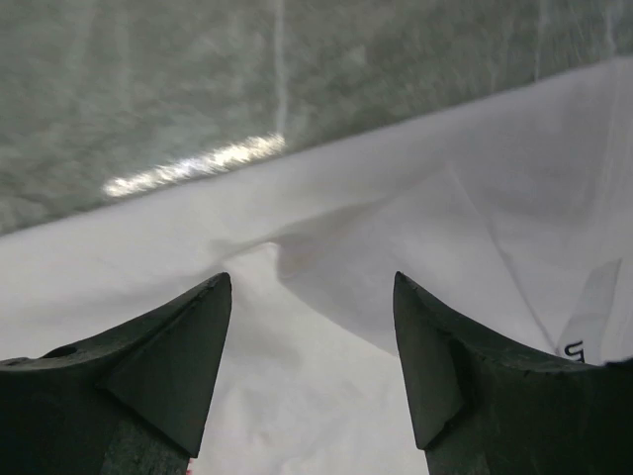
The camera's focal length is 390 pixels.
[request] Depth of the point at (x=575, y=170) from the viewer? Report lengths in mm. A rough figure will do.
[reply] Approx. 179 millimeters.
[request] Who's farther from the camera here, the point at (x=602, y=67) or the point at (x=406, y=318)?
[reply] The point at (x=602, y=67).
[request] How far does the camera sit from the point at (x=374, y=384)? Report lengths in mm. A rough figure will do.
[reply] Approx. 224 millimeters.
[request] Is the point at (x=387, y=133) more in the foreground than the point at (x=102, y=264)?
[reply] Yes.
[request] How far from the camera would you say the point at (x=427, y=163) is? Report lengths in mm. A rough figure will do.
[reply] Approx. 184 millimeters.
